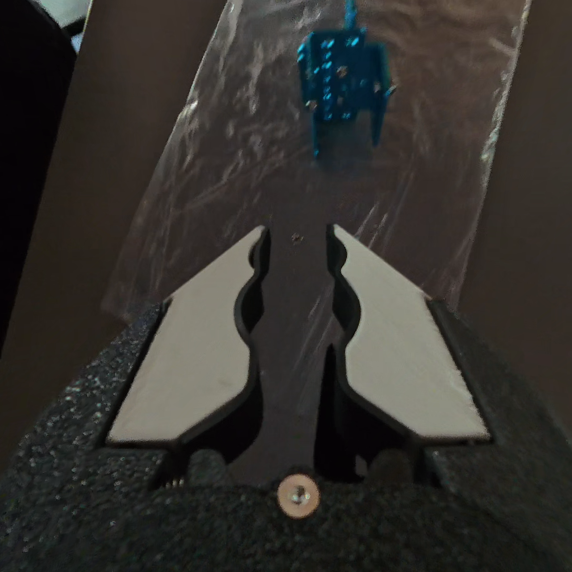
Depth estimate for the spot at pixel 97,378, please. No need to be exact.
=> The image puts the spot at pixel 97,378 at a depth of 3 in.
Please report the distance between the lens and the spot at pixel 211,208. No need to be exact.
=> The spot at pixel 211,208 sits 8 in from the camera.
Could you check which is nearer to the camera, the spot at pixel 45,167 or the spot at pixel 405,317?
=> Comparing the spot at pixel 45,167 and the spot at pixel 405,317, the smaller distance from the camera belongs to the spot at pixel 405,317.
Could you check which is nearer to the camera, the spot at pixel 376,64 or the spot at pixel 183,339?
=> In the comparison between the spot at pixel 376,64 and the spot at pixel 183,339, the closer to the camera is the spot at pixel 183,339.
